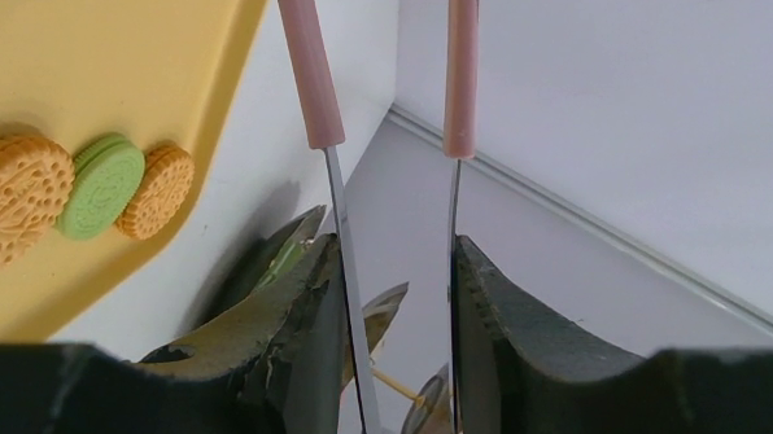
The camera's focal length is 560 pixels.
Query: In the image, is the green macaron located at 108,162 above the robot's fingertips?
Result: Yes.
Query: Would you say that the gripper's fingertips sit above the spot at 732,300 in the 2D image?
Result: Yes.
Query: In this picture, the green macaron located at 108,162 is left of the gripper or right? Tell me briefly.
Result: Confirmed: left.
